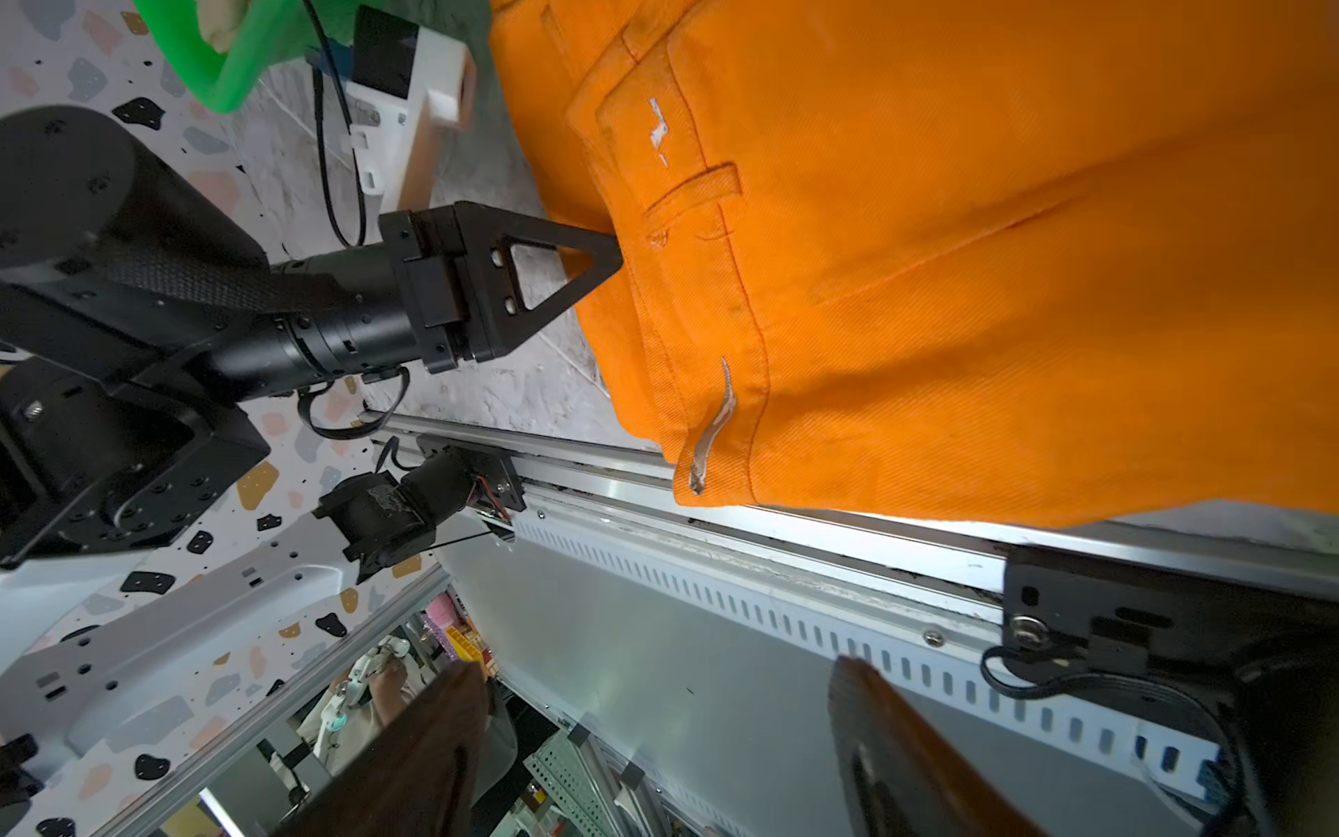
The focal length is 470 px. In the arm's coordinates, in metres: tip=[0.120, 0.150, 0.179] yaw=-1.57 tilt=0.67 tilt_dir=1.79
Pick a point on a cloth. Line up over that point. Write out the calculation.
Cloth: at (983, 222)
Spot straight below the gripper: (877, 390)
Gap right in the picture ≈ 0.014 m
Gap up in the picture ≈ 0.060 m
Picture right, in the arm's axes = (cos(yaw), sin(yaw)) = (cos(-1.57), sin(-1.57)) = (0.001, -1.000)
Picture up, in the arm's axes = (-sin(yaw), cos(yaw)) = (1.000, 0.001)
Move = gap right · picture right + gap up · picture up = 0.014 · (0.001, -1.000) + 0.060 · (1.000, 0.001) = (0.060, -0.014) m
Target = tip + move = (0.120, 0.150) + (0.060, -0.014) = (0.180, 0.136) m
Distance to move = √(0.060² + (-0.014)²) = 0.062 m
Lined up before moving (within 0.02 m)? 0.062 ≥ 0.02, so no
